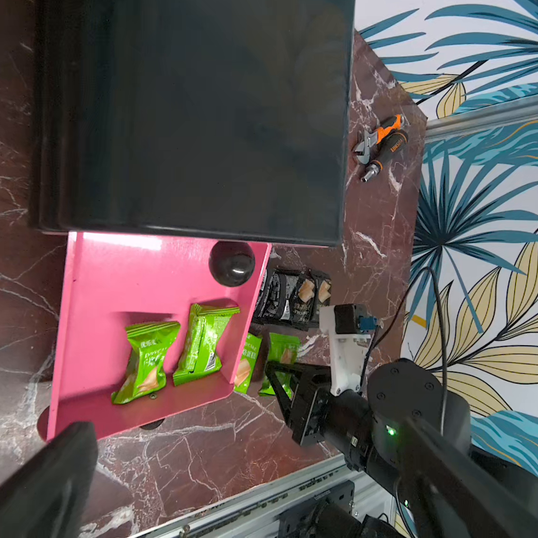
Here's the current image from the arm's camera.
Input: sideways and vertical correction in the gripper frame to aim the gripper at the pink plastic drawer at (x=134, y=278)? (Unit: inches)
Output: The gripper should go 3.6 inches left and 1.9 inches down.
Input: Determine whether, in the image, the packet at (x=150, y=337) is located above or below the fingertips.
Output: In the image, the packet at (x=150, y=337) is above the fingertips.
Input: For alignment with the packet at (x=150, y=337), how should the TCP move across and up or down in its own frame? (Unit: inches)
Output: The in-plane displacement from the gripper axis to the packet at (x=150, y=337) amounts to 3.1 inches left and 3.6 inches down.
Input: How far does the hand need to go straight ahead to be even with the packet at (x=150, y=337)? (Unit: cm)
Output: 14.5 centimetres or so.
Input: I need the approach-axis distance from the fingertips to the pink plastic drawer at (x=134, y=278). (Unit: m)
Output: Around 0.163 metres forward.
